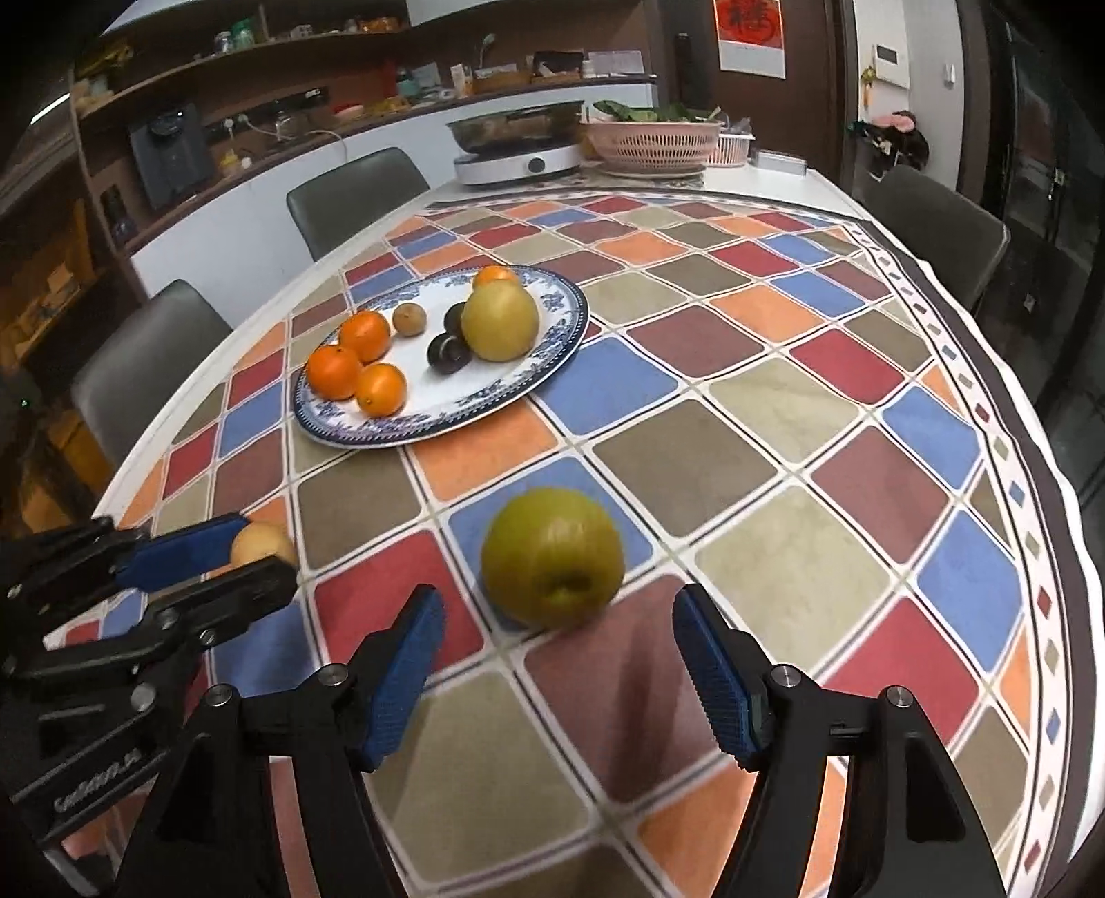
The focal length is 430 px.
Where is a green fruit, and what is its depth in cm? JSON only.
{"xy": [550, 556], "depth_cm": 12.5}
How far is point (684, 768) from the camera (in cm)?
11.3
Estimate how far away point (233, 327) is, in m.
0.797
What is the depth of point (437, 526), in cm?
18.8
